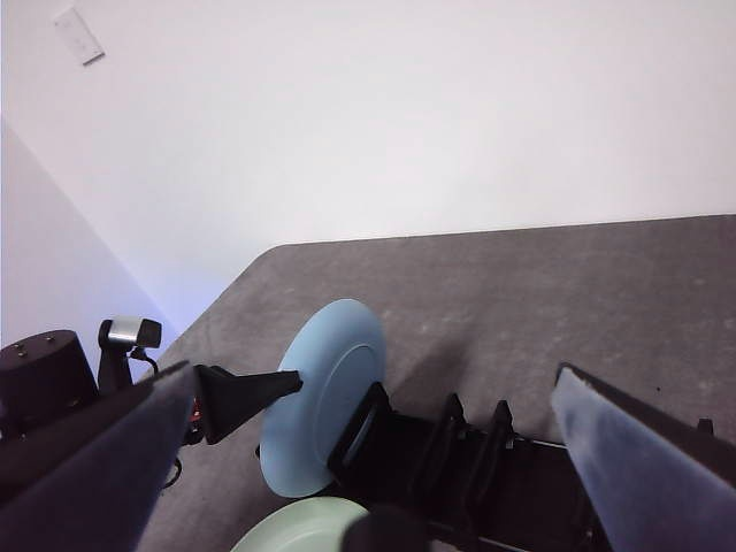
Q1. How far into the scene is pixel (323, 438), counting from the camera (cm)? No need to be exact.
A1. About 49 cm

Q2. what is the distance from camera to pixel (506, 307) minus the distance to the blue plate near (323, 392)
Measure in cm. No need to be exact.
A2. About 21 cm

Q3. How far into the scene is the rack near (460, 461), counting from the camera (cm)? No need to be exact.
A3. About 51 cm

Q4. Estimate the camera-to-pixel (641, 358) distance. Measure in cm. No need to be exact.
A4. About 54 cm

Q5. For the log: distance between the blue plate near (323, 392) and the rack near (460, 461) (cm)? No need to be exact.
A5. About 15 cm

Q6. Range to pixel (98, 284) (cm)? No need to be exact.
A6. About 134 cm

